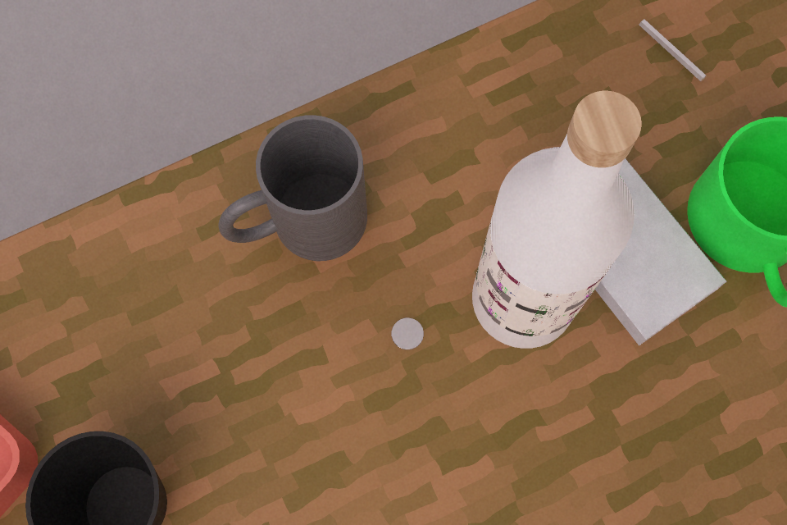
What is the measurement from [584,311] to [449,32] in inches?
41.19

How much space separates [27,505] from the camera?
60.9 centimetres

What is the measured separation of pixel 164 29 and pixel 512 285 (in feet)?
4.121

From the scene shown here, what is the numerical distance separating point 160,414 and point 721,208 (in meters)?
0.415

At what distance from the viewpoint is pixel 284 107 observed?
1.640m

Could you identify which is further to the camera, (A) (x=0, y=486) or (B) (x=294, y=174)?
(B) (x=294, y=174)

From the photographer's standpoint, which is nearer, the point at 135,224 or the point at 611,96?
the point at 611,96

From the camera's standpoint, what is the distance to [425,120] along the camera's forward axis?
2.519ft

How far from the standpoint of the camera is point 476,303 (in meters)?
0.703

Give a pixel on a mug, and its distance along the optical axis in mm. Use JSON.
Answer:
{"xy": [307, 180], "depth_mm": 749}

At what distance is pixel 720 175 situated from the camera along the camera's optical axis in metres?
0.672

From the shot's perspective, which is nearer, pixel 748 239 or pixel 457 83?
pixel 748 239

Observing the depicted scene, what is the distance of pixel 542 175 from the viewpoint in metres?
0.507

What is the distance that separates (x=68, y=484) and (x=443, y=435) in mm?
253

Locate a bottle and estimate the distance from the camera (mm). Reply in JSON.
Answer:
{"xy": [557, 226], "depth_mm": 510}

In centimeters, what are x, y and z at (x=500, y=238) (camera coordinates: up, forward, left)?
(1.3, 55.2, -5.9)

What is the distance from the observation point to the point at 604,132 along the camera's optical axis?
43.7cm

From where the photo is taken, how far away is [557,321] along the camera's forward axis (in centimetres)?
64.4

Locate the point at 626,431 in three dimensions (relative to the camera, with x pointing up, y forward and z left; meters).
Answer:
(-0.119, 0.698, -0.164)
